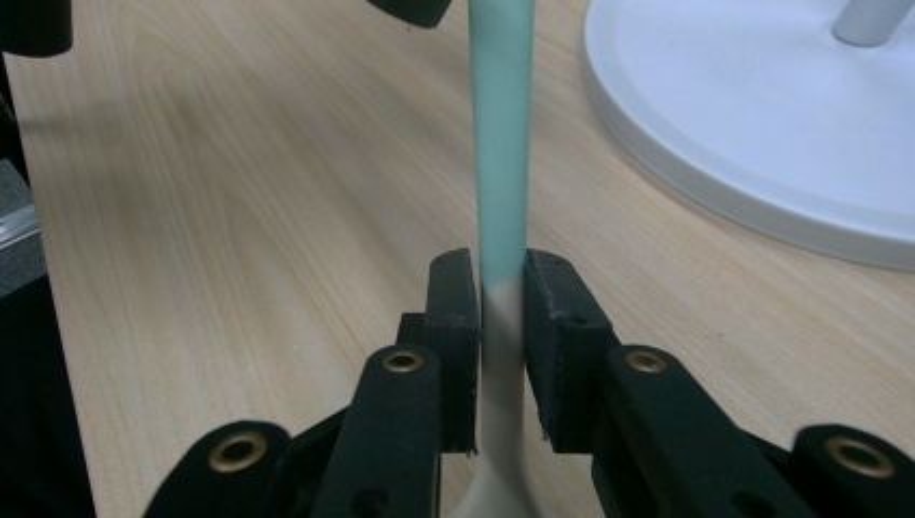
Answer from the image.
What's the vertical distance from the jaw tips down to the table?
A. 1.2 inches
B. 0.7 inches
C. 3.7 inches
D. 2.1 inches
A.
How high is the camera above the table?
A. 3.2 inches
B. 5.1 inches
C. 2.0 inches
B.
